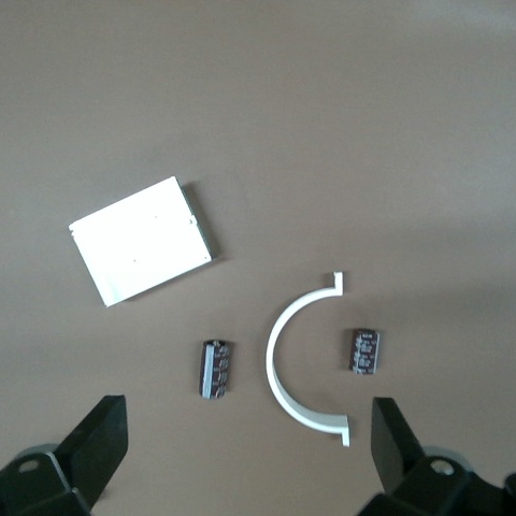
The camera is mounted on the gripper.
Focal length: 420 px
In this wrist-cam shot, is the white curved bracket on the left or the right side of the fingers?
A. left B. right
B.
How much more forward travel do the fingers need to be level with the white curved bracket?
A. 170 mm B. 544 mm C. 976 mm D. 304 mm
D.
